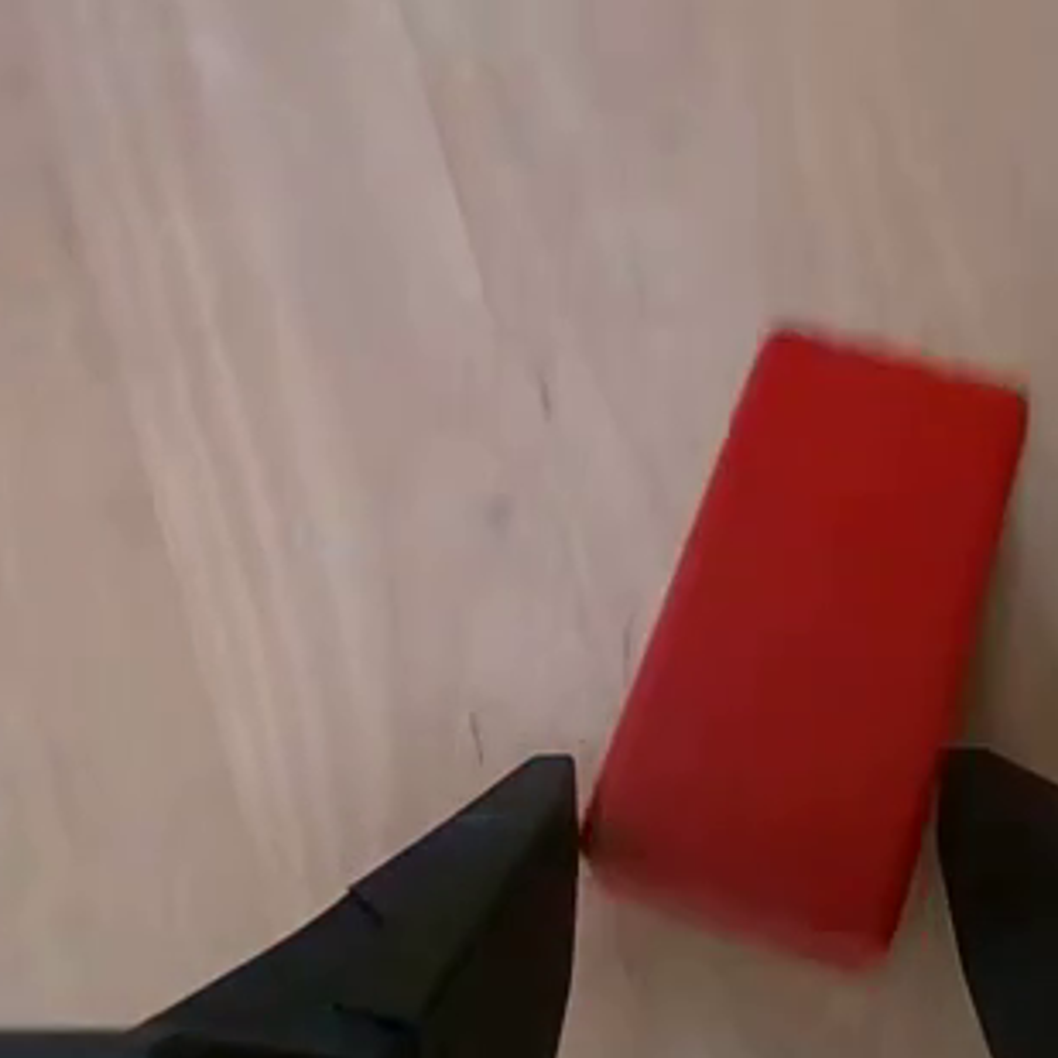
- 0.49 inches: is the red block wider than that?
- yes
